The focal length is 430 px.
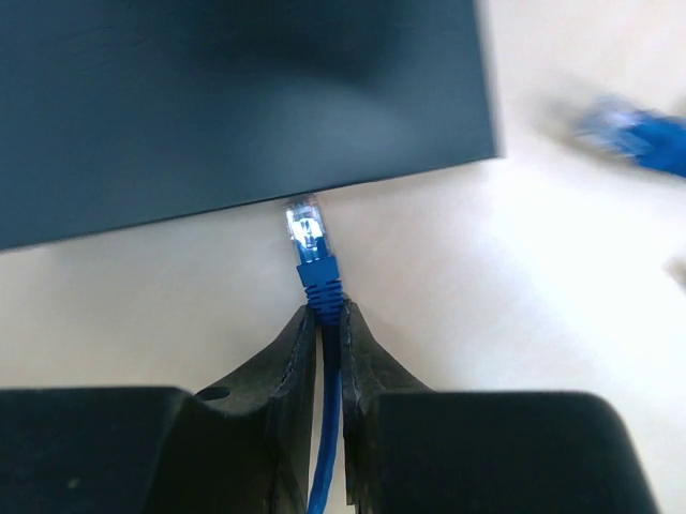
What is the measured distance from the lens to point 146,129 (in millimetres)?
115

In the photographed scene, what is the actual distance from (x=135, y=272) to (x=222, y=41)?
0.280 feet

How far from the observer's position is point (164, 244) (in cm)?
14.9

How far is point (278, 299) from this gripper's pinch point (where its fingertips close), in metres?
0.02

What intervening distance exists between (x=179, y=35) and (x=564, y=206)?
0.419ft

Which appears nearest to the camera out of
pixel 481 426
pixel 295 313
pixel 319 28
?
pixel 481 426

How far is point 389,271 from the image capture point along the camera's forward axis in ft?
0.48

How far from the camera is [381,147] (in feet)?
0.38

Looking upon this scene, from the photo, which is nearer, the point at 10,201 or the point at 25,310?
the point at 10,201

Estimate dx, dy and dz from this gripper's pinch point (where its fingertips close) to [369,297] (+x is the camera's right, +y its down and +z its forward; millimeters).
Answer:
(14, -6, -1)

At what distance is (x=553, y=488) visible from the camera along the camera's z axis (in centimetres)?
3.0

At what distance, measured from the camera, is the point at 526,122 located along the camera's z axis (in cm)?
13.7

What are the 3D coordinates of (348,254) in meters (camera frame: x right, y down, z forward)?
(0.001, -0.002, 0.146)

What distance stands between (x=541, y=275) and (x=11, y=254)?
7.42 inches

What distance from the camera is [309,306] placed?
0.14m

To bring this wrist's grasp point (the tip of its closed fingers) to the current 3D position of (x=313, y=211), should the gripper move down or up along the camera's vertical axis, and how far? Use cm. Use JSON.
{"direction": "up", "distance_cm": 3.5}

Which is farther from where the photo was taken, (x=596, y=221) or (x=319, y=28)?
(x=596, y=221)

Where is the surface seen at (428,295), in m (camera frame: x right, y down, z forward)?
(0.029, 0.012, 0.147)

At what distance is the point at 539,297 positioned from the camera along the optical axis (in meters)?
0.15

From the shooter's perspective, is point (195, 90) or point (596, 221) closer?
point (195, 90)

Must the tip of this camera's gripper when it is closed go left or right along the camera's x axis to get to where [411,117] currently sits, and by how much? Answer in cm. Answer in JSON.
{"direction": "right", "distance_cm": 2.3}

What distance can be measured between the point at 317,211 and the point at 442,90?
0.168ft

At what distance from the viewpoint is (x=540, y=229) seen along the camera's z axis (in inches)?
5.60

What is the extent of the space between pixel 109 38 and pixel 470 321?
0.14 meters

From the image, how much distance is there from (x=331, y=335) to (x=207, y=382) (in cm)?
5.3

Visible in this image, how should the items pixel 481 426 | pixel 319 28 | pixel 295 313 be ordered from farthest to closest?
1. pixel 295 313
2. pixel 319 28
3. pixel 481 426

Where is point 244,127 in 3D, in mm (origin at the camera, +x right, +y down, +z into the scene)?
(-27, -36, 114)
